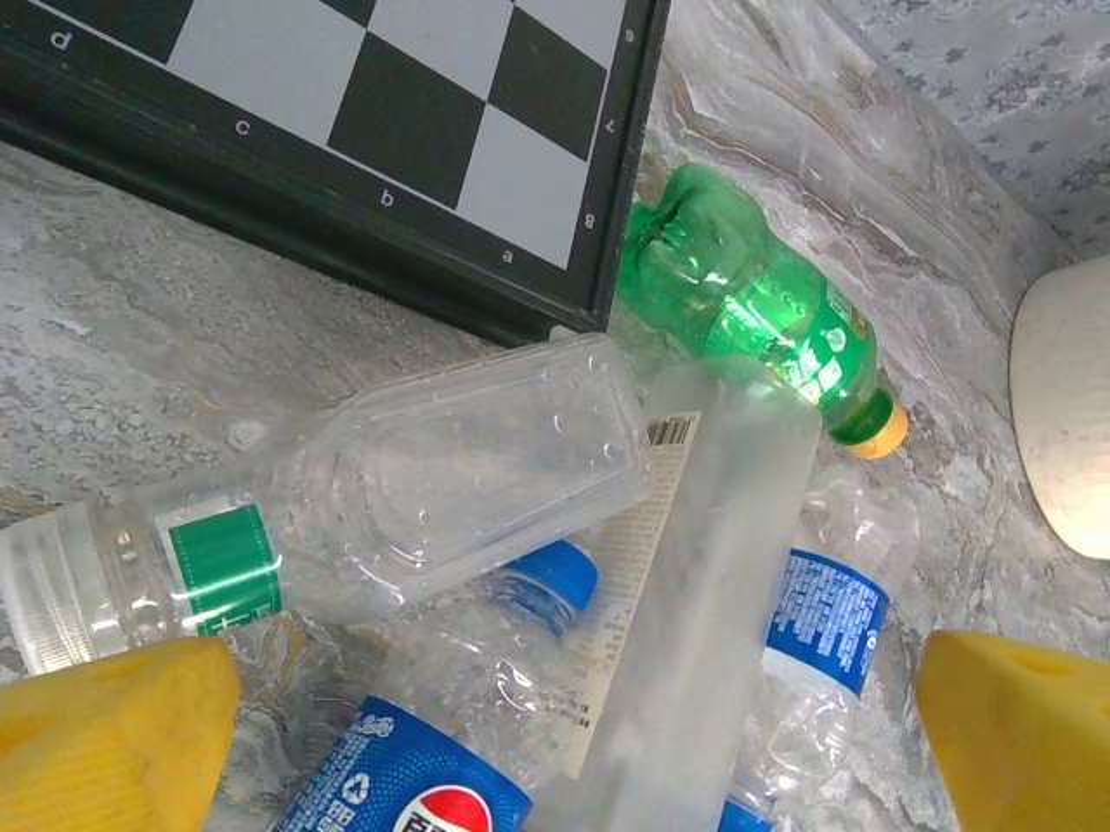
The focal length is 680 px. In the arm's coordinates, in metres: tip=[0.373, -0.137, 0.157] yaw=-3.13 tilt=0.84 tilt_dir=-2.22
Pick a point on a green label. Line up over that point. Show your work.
Green label: at (226, 567)
Going straight down, the gripper lands at: (362, 614)
Offset right in the image ≈ -0.032 m
Offset up in the image ≈ 0.011 m
Image right, in the arm's axes = (cos(yaw), sin(yaw)) = (cos(-3.13), sin(-3.13)) = (-1.000, -0.012)
Image up, in the arm's axes = (-sin(yaw), cos(yaw)) = (0.012, -1.000)
Move = offset right · image right + offset up · image up = -0.032 · (-1.000, -0.012) + 0.011 · (0.012, -1.000) = (0.032, -0.011) m
Target = tip + move = (0.373, -0.137) + (0.032, -0.011) = (0.405, -0.148) m
Distance to move = √(0.032² + (-0.011)²) = 0.034 m
Already lined up (within 0.02 m)? 0.034 ≥ 0.02, so no
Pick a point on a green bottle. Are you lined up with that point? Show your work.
Green bottle: at (763, 323)
Going straight down, the gripper lands at: (362, 614)
Offset right in the image ≈ 0.143 m
Offset up in the image ≈ 0.098 m
Image right, in the arm's axes = (cos(yaw), sin(yaw)) = (cos(-3.13), sin(-3.13)) = (-1.000, -0.012)
Image up, in the arm's axes = (-sin(yaw), cos(yaw)) = (0.012, -1.000)
Move = offset right · image right + offset up · image up = 0.143 · (-1.000, -0.012) + 0.098 · (0.012, -1.000) = (-0.142, -0.100) m
Target = tip + move = (0.373, -0.137) + (-0.142, -0.100) = (0.231, -0.237) m
Distance to move = √((-0.142)² + (-0.100)²) = 0.174 m
Lined up (within 0.02 m)? 0.174 ≥ 0.02, so no
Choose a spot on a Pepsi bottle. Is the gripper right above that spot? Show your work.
Pepsi bottle: at (408, 780)
Going straight down, the gripper lands at: (362, 614)
Offset right in the image ≈ 0.013 m
Offset up in the image ≈ -0.040 m
Image right, in the arm's axes = (cos(yaw), sin(yaw)) = (cos(-3.13), sin(-3.13)) = (-1.000, -0.012)
Image up, in the arm's axes = (-sin(yaw), cos(yaw)) = (0.012, -1.000)
Move = offset right · image right + offset up · image up = 0.013 · (-1.000, -0.012) + (-0.040) · (0.012, -1.000) = (-0.013, 0.040) m
Target = tip + move = (0.373, -0.137) + (-0.013, 0.040) = (0.360, -0.097) m
Distance to move = √((-0.013)² + 0.040²) = 0.042 m
Lined up (within 0.02 m)? 0.042 ≥ 0.02, so no
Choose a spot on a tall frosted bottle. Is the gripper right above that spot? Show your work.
Tall frosted bottle: at (720, 572)
Going straight down, the gripper lands at: (362, 614)
Offset right in the image ≈ 0.116 m
Offset up in the image ≈ 0.008 m
Image right, in the arm's axes = (cos(yaw), sin(yaw)) = (cos(-3.13), sin(-3.13)) = (-1.000, -0.012)
Image up, in the arm's axes = (-sin(yaw), cos(yaw)) = (0.012, -1.000)
Move = offset right · image right + offset up · image up = 0.116 · (-1.000, -0.012) + 0.008 · (0.012, -1.000) = (-0.116, -0.009) m
Target = tip + move = (0.373, -0.137) + (-0.116, -0.009) = (0.257, -0.146) m
Distance to move = √((-0.116)² + (-0.009)²) = 0.116 m
Lined up (within 0.02 m)? 0.116 ≥ 0.02, so no
